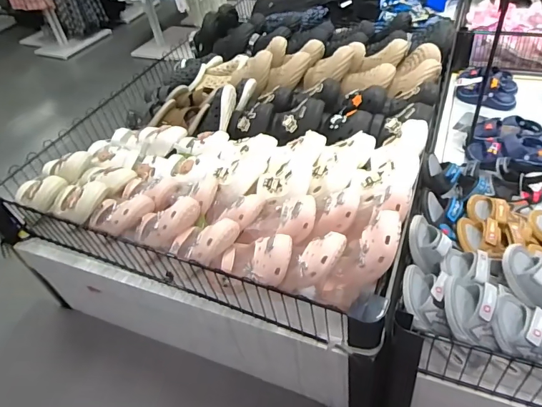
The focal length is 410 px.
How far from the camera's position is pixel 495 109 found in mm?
1228

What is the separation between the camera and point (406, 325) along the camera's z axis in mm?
678

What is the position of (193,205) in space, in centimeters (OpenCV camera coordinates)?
(-16.9, 0.3, 92.1)

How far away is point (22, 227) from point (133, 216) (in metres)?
0.434

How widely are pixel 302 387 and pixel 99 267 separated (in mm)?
570

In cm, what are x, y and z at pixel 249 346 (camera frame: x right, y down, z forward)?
(-4.5, 31.3, 93.7)

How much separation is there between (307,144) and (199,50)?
0.844m

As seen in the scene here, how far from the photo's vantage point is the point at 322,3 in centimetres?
180.2

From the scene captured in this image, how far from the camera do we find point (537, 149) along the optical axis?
1.041 m

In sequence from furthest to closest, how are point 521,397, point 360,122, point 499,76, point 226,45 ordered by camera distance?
point 226,45 > point 499,76 > point 360,122 > point 521,397

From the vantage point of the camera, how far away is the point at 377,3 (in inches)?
66.00

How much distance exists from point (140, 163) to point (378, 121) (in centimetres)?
65.2

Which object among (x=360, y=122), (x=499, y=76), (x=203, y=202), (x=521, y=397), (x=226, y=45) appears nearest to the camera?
(x=521, y=397)

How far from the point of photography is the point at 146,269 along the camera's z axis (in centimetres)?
98.5

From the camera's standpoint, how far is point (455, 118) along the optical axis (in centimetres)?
125.5

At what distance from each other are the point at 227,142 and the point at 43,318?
3.162 ft

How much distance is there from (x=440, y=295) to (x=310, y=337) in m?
0.273

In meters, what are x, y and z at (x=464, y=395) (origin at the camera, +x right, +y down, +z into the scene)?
(0.439, 0.433, 0.941)

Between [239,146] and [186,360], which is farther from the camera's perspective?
[186,360]

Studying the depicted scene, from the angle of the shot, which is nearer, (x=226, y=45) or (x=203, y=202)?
(x=203, y=202)

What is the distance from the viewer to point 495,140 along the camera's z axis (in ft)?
3.593

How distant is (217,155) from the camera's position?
109.0cm

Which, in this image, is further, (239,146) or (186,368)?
(186,368)
